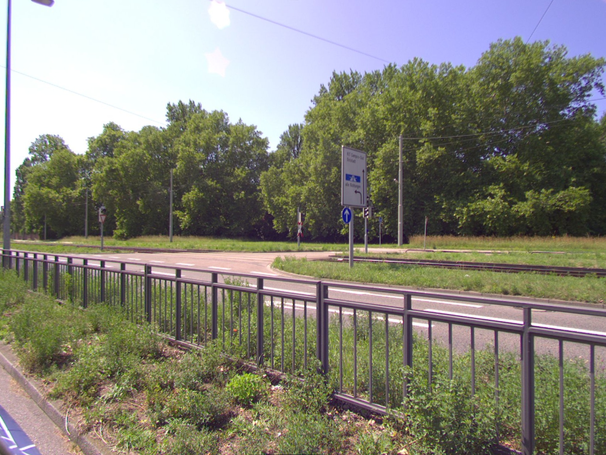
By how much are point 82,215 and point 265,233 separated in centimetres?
4119

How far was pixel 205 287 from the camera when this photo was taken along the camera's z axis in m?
10.7

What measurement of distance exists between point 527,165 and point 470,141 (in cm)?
671

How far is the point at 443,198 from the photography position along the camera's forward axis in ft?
135

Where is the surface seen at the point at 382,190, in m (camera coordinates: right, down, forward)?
(8.89, -4.06, 42.57)

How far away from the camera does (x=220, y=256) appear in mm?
26414

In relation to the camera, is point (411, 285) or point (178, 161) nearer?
point (411, 285)

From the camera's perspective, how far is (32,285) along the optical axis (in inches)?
312

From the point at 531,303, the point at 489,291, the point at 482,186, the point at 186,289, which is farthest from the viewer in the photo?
the point at 482,186

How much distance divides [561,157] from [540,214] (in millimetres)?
7172

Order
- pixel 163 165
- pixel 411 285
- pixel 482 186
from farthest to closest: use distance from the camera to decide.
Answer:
pixel 163 165 → pixel 482 186 → pixel 411 285

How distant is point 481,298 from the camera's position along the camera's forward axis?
9712 millimetres

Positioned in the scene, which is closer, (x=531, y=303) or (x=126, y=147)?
(x=531, y=303)

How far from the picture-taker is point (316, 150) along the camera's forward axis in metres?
48.8

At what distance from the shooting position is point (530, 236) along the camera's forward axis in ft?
128

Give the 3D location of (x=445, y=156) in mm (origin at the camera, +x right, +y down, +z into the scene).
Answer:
(15903, -7694, 42407)

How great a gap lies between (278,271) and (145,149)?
6139 cm

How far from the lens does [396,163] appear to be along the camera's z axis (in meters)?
40.9

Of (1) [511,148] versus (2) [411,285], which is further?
(1) [511,148]

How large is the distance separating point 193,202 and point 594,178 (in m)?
53.6

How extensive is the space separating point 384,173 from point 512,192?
1722 cm

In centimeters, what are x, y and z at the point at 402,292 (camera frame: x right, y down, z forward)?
(285, 180, 1091)

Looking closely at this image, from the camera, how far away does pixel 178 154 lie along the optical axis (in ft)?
209
